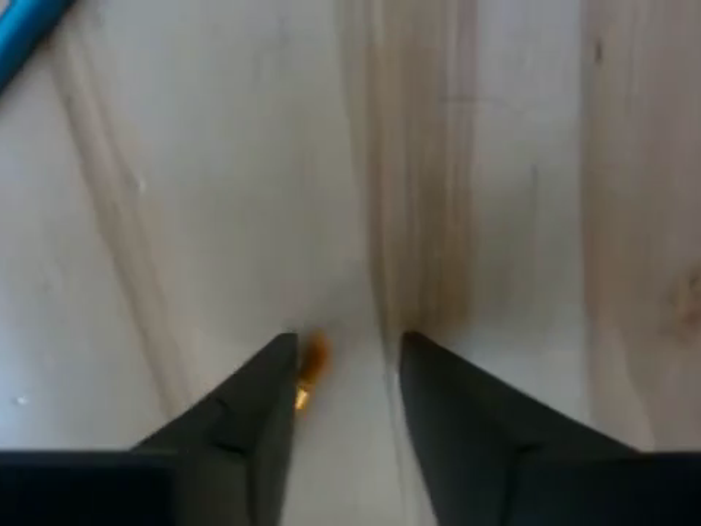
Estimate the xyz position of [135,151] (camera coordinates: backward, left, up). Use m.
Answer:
(-0.090, 0.043, 0.022)

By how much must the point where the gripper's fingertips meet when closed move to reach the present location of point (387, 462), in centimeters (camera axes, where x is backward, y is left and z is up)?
(-0.7, -0.9, -2.9)

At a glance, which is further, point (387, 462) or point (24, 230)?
point (387, 462)

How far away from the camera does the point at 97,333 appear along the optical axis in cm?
10.4

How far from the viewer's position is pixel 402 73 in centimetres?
8.7

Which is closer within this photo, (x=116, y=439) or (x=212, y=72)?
(x=212, y=72)

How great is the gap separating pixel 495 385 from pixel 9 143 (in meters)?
0.103

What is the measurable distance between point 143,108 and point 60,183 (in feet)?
0.080

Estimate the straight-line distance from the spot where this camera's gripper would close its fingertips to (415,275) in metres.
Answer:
0.024

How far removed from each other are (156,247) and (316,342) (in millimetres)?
40

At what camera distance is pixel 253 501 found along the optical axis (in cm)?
5.9

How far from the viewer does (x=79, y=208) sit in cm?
9.4

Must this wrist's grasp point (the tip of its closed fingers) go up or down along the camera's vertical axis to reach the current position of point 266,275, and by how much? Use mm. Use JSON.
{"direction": "up", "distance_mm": 18}

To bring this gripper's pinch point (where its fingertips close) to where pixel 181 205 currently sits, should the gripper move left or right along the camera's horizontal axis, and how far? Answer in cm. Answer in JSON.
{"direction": "left", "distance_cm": 3.5}

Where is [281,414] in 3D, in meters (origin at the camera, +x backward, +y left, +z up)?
(-0.078, 0.012, -0.025)

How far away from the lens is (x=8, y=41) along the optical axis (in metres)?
0.080

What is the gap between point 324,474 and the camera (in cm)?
11.8

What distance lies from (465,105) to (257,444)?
2.69 inches

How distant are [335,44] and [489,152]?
3.5 centimetres

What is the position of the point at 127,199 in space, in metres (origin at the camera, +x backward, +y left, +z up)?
(-0.094, 0.046, 0.013)

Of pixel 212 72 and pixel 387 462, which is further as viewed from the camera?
pixel 387 462

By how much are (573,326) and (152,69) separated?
99 mm

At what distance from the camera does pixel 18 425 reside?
11.3cm

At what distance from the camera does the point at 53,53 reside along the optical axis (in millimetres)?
84

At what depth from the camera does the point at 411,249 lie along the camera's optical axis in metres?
0.098
